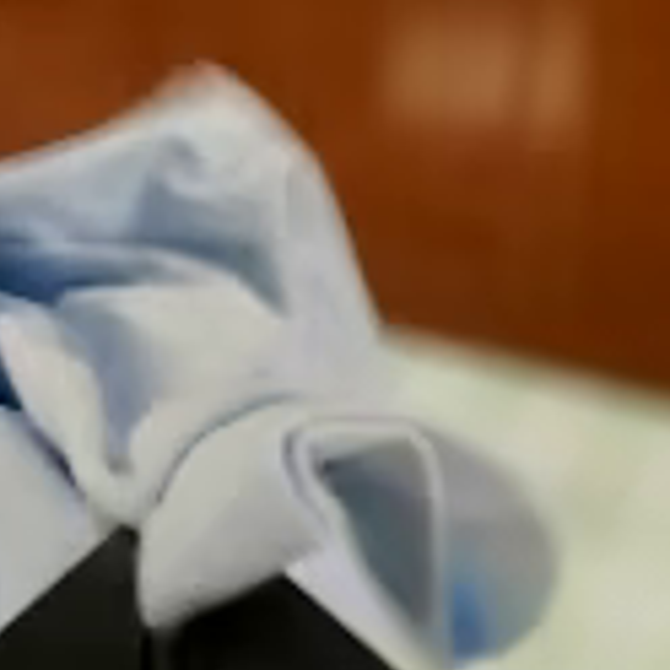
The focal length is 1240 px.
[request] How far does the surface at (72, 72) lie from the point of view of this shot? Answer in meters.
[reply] It's about 1.023 meters away.
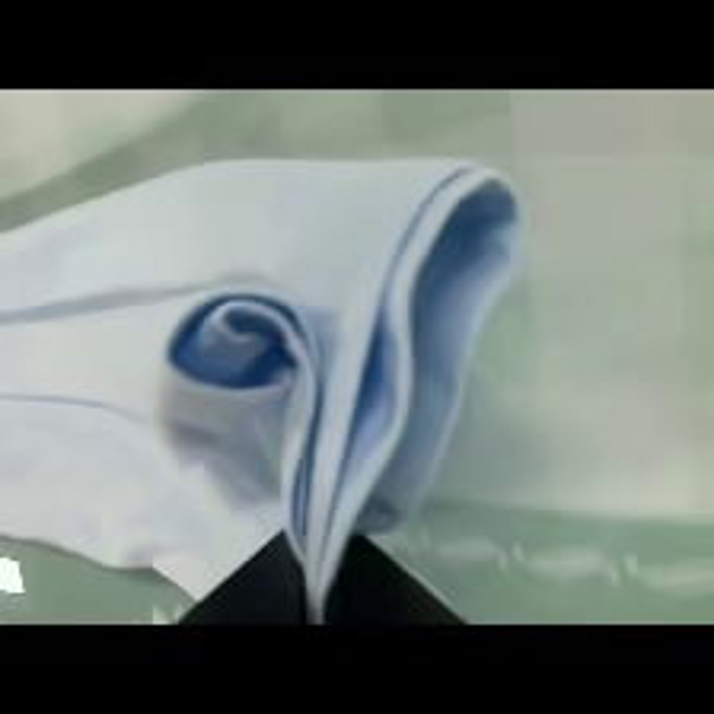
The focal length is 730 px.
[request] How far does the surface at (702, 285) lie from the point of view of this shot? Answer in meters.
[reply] It's about 0.177 meters away.
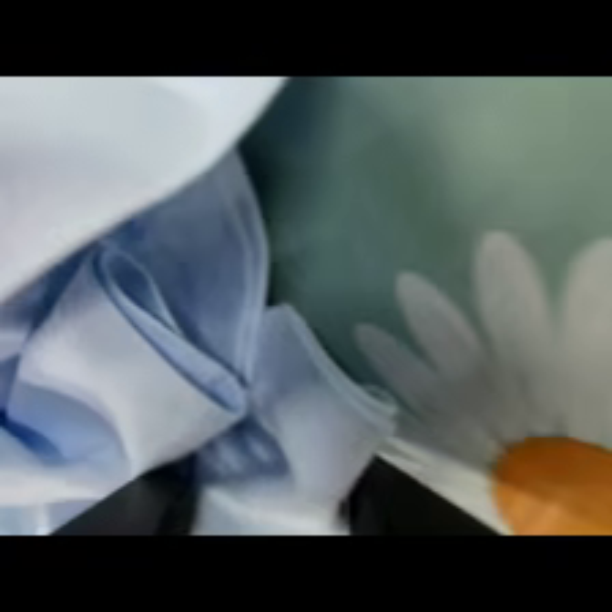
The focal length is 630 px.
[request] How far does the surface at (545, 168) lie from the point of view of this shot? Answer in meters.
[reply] It's about 0.106 meters away.
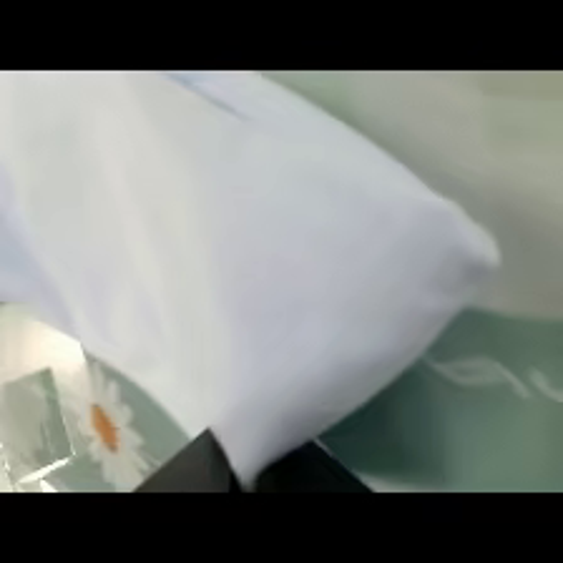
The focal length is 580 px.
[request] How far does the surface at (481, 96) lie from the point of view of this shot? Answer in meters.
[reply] It's about 0.136 meters away.
